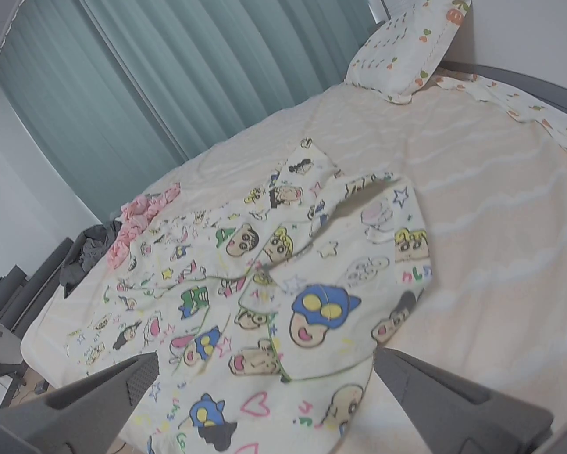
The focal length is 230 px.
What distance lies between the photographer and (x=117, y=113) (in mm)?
1524

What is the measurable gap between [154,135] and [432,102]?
6.240 ft

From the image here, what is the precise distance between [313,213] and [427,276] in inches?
6.68

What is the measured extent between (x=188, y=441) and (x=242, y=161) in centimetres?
72.9

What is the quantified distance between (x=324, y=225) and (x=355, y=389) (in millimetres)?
184

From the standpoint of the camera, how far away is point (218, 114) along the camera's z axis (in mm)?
1542

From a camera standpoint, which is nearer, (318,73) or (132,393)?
(132,393)

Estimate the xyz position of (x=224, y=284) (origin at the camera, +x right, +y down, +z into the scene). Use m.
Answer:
(-0.078, 0.077, 0.291)

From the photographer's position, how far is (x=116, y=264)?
1.867 feet

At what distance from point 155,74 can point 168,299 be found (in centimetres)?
180.2

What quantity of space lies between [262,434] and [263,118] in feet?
5.582

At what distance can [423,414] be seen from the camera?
54 millimetres

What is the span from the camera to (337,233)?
25.8cm

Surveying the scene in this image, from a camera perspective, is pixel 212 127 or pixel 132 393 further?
pixel 212 127

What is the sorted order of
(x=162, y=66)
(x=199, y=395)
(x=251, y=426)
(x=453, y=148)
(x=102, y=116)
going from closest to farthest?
1. (x=251, y=426)
2. (x=199, y=395)
3. (x=453, y=148)
4. (x=162, y=66)
5. (x=102, y=116)

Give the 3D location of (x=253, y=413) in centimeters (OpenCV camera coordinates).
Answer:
(-1.9, 13.8, 13.7)

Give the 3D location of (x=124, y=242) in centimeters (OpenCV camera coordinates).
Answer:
(-52.7, 4.4, 64.8)

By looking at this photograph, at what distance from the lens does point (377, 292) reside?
14.9cm

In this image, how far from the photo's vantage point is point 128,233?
67.5 centimetres

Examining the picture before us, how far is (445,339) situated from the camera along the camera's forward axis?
5.21 inches

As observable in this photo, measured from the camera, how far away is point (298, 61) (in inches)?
51.43

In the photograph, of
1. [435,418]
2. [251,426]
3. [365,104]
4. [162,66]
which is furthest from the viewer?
[162,66]
